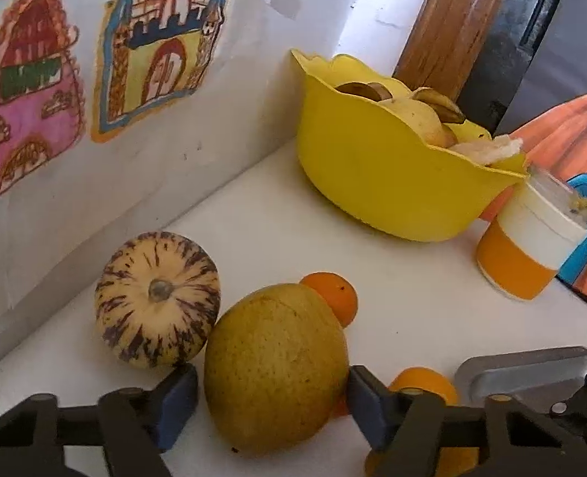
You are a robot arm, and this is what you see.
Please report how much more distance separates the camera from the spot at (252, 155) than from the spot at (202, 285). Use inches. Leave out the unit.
7.3
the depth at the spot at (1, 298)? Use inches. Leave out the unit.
4.3
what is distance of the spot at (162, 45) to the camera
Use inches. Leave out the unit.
5.5
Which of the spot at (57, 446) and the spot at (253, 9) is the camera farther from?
spot at (253, 9)
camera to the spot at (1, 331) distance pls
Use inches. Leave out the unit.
4.7
